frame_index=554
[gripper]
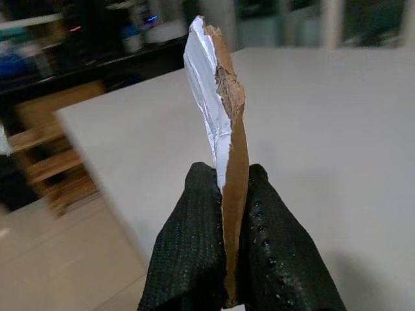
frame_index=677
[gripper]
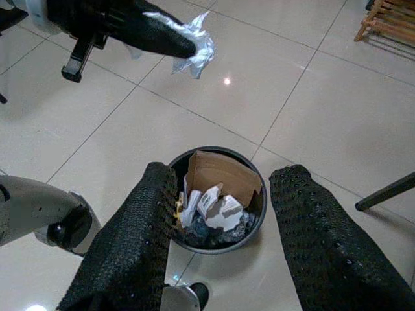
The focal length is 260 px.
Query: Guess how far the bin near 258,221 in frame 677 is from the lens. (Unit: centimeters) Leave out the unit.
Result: 56.0
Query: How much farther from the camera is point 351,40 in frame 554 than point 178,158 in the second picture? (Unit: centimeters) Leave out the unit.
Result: 41.8
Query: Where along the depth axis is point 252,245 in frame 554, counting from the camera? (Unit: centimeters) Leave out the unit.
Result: 6.1
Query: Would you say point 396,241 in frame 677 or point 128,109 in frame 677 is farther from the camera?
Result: point 128,109 in frame 677
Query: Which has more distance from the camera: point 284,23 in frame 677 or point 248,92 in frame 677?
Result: point 284,23 in frame 677
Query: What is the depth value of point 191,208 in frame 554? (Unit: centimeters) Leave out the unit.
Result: 6.4
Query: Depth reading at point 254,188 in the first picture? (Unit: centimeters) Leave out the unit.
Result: 7.2
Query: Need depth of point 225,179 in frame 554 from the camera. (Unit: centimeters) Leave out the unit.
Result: 6.8
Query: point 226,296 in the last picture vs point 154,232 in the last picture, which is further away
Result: point 226,296 in the last picture
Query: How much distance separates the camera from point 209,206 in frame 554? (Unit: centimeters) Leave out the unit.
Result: 6.5
